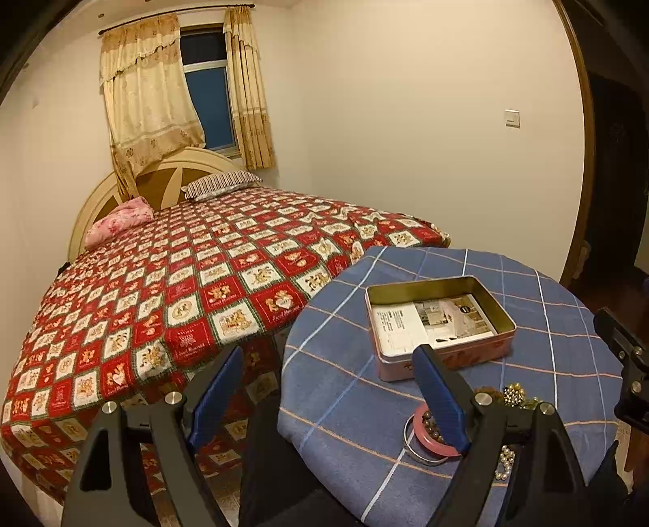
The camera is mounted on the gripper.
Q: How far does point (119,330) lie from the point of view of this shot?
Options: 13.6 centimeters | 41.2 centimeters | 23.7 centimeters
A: 41.2 centimeters
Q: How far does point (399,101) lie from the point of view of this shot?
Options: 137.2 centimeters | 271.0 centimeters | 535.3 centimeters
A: 137.2 centimeters
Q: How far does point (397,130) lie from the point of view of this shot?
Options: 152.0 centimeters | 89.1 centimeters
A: 152.0 centimeters
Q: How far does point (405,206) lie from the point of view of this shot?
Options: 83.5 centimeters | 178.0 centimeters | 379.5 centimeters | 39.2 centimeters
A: 178.0 centimeters
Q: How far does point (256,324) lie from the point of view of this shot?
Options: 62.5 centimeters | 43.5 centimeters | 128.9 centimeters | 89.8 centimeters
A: 43.5 centimeters
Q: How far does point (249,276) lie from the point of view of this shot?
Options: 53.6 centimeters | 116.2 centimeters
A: 53.6 centimeters
